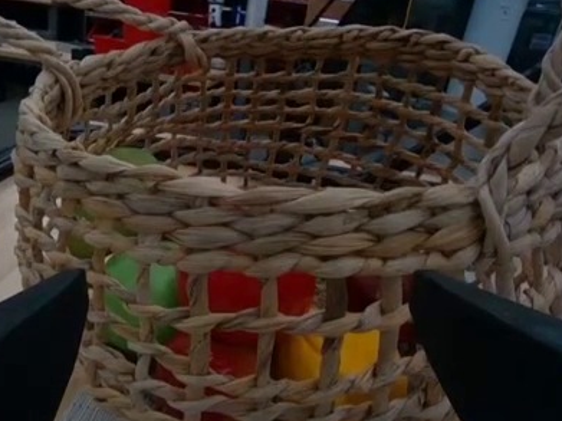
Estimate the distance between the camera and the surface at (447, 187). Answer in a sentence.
The depth at the surface at (447, 187) is 16.1 centimeters.

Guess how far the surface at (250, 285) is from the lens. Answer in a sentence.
The estimated depth of the surface at (250, 285) from the camera is 17.4 centimeters.

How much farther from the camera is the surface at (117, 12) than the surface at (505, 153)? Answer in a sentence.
The extra depth of the surface at (117, 12) over the surface at (505, 153) is 13.7 centimeters.

